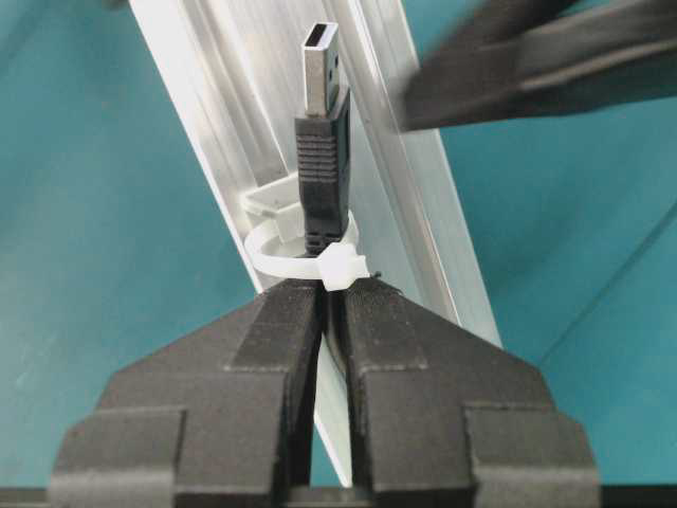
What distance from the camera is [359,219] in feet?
0.577

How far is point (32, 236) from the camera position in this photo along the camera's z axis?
0.610 ft

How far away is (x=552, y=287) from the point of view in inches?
9.02

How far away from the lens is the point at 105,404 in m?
0.084

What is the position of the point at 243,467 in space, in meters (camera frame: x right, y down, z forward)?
(-0.010, 0.023, 0.078)

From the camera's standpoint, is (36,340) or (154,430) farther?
(36,340)

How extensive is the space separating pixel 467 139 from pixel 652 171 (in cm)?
6.7

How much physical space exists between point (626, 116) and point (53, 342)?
0.185m

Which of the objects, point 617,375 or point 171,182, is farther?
point 617,375

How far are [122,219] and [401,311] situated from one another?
10.2 centimetres

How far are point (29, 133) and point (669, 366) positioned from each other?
22.7 cm

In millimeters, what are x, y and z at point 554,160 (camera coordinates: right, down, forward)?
(68, -32, 214)

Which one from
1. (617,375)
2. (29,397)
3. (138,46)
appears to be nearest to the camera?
(138,46)

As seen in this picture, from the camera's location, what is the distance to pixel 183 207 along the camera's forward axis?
19.3 centimetres

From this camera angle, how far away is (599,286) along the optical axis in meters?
0.233

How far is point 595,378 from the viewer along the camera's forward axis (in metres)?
0.246

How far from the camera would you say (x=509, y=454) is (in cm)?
7.9

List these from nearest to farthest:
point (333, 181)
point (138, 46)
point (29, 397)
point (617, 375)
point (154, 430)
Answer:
point (154, 430) < point (333, 181) < point (138, 46) < point (29, 397) < point (617, 375)

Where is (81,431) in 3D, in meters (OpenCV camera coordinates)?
(-0.030, 0.020, 0.080)

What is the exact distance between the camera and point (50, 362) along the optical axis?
19.9 cm

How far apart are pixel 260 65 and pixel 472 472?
0.111m

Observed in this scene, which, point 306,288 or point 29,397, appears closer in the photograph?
point 306,288

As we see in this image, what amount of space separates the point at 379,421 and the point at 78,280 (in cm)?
13.6
